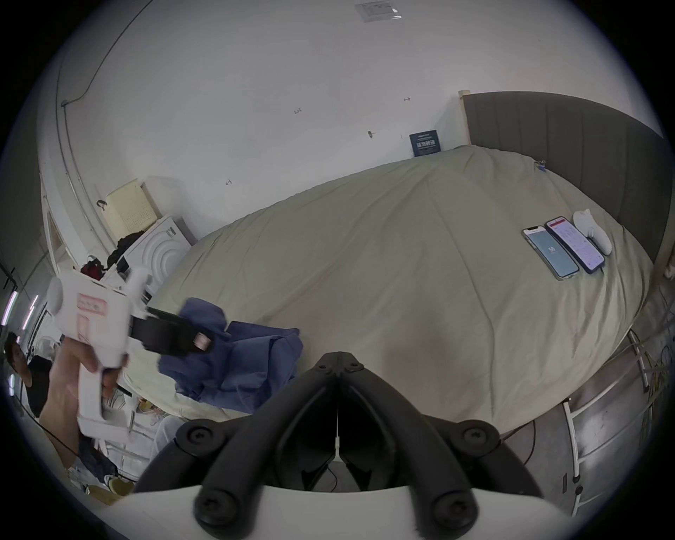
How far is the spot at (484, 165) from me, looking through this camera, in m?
0.540

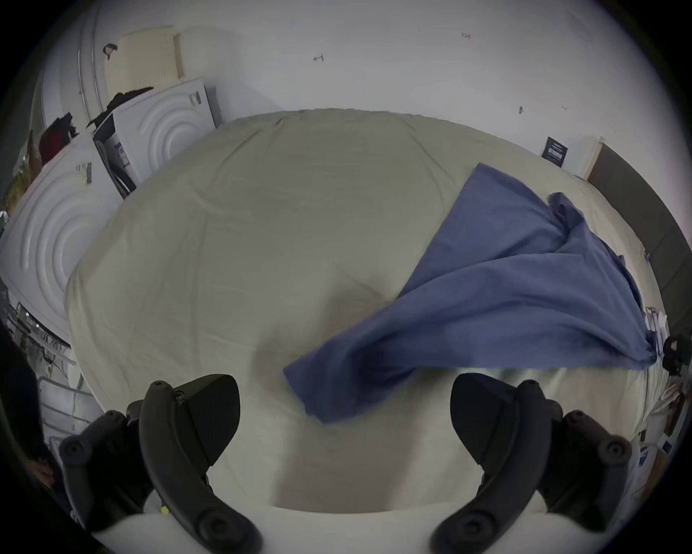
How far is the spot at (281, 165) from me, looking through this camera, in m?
0.327

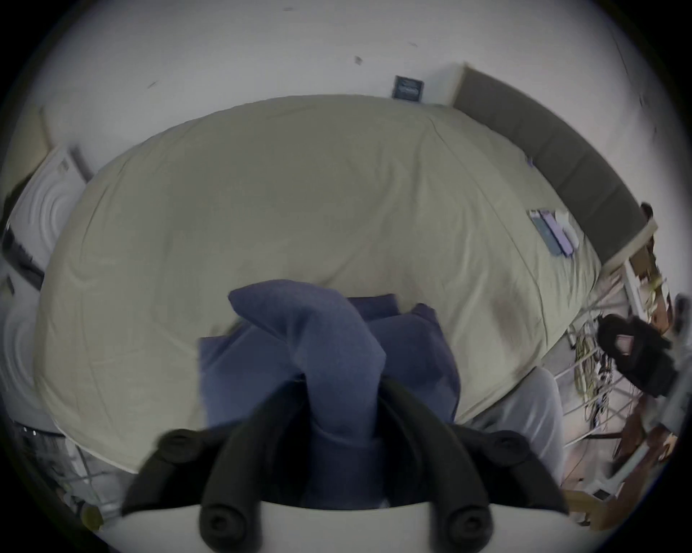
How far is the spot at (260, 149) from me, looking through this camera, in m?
0.320

